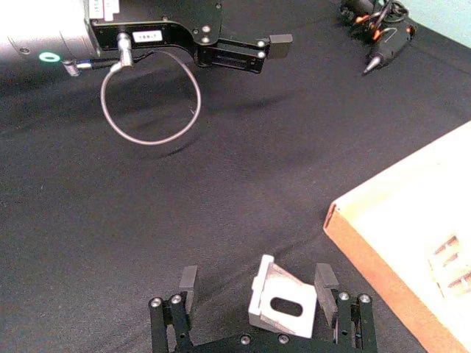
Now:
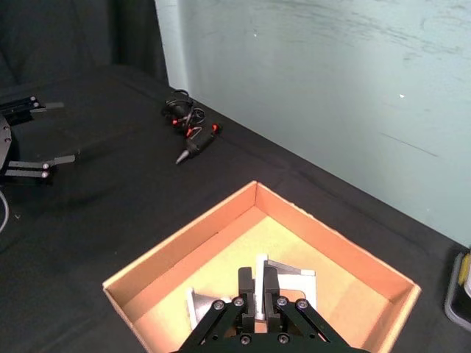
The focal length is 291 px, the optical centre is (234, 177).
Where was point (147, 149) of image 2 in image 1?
[320, 52]
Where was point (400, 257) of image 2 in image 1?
out of view
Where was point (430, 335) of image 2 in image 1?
out of view
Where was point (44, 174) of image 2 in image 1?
[260, 54]
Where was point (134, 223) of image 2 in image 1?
[325, 138]
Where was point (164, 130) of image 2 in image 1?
[337, 30]
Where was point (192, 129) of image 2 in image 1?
[382, 31]
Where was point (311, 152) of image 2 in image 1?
out of view
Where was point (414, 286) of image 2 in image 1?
out of view
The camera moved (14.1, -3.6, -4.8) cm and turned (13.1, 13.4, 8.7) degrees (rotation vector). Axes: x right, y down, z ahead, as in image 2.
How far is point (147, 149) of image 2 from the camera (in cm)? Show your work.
Match in image 1: (320, 52)
Lens distortion: small
Without the rotation = (320, 52) rotated by (-13.1, -13.4, -8.7) degrees = (233, 122)
Disparity in x = 233 - 147 = 86 px
Pixels from centre = 233 - 234 = -1 px
Depth = (focal length * move right - pixels from centre * move ahead) / disparity = (291 * 14.1 - (-1) * (-4.8)) / 86 = (4103.1 - 4.8) / 86 = 4098.3 / 86 = 47.7 cm
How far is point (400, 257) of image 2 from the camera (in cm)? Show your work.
Match in image 1: out of view, so can't triangulate
Depth ~ 33.2 cm
